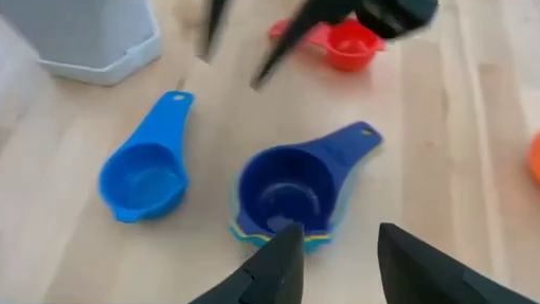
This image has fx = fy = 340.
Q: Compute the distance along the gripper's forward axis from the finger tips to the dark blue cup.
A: 18.1 cm.
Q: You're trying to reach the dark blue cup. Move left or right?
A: Left.
